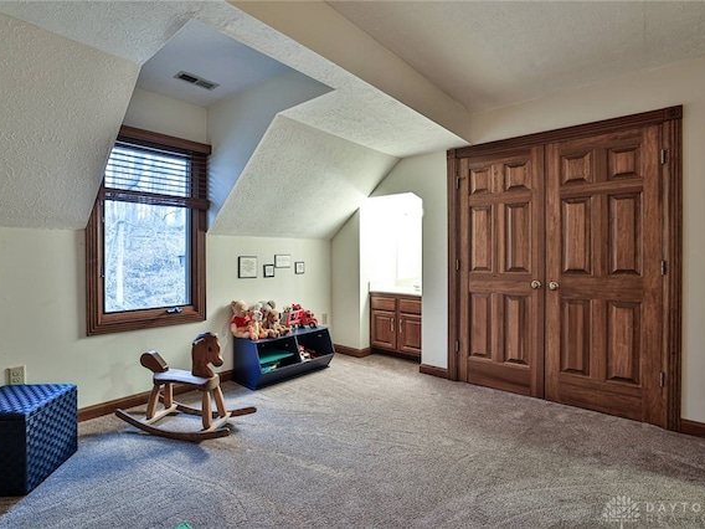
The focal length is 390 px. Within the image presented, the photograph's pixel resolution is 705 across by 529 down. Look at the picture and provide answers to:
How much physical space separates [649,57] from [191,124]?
3.45 meters

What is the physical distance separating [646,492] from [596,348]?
119 cm

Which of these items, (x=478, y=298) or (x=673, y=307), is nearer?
(x=673, y=307)

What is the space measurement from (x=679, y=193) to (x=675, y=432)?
1587mm

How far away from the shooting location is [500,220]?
11.1 ft

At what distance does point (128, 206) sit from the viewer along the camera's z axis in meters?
3.04

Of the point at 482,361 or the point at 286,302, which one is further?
the point at 286,302

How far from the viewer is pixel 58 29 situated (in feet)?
5.70

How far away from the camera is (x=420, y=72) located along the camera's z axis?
9.07ft

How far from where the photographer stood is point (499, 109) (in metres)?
3.36

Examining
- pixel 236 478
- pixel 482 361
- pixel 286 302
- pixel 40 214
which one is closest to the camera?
pixel 236 478

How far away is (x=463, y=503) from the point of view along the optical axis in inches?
73.2

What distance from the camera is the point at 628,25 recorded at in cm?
219

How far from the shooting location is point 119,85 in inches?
82.6

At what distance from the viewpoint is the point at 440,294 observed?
149 inches

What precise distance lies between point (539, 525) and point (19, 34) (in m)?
3.15

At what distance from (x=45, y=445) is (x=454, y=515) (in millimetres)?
2077

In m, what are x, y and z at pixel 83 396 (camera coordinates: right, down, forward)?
(-1.90, 0.94, 2.70)

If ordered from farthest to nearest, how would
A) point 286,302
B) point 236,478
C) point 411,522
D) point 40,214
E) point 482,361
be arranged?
point 286,302, point 482,361, point 40,214, point 236,478, point 411,522

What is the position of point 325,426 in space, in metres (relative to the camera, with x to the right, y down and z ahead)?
(-0.19, 1.12, 2.67)

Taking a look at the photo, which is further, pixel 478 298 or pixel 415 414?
pixel 478 298

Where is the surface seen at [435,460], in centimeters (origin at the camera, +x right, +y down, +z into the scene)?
(47, 113, 224)

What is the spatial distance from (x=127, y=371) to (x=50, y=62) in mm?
2139
